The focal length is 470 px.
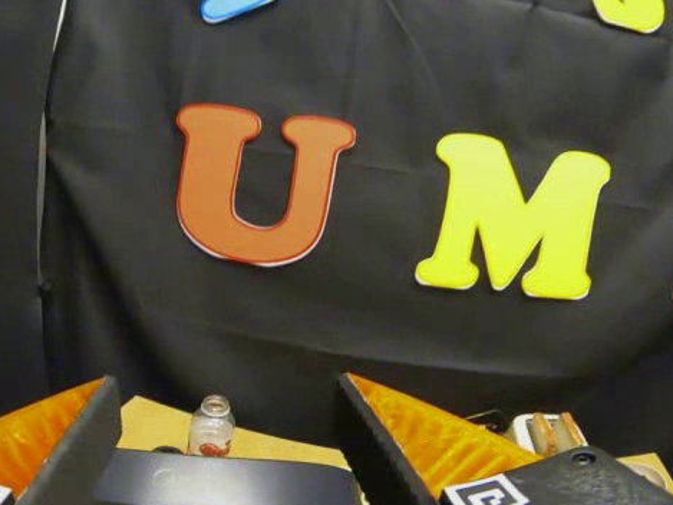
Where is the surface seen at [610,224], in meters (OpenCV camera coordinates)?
(0.493, -0.034, 0.713)

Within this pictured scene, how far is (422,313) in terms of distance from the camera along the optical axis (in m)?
0.779

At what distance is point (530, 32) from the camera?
26.16 inches

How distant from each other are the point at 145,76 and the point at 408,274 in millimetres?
620

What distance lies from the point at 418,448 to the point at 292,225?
67.8cm

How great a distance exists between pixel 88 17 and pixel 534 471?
954mm

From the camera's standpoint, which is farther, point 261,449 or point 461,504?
point 261,449

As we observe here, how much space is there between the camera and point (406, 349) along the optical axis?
0.787 metres

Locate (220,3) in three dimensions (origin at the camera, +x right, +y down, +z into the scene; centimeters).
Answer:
(-19.7, -51.5, 70.3)

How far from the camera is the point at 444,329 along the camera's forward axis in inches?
30.66

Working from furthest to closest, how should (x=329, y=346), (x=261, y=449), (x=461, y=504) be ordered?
1. (x=329, y=346)
2. (x=261, y=449)
3. (x=461, y=504)

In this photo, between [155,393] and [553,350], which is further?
[155,393]

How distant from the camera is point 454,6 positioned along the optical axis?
0.671 m

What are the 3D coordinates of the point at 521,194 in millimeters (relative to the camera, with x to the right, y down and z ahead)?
(318, -99, 731)

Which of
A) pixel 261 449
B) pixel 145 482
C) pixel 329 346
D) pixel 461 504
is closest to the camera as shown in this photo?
pixel 461 504

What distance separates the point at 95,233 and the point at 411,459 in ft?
2.643

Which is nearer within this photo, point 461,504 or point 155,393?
point 461,504

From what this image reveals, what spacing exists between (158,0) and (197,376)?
2.735ft

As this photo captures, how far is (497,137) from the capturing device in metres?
0.718

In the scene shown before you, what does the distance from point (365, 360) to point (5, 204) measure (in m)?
0.728

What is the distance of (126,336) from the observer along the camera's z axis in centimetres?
84.3

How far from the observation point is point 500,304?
0.766 meters

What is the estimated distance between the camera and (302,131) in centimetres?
74.4
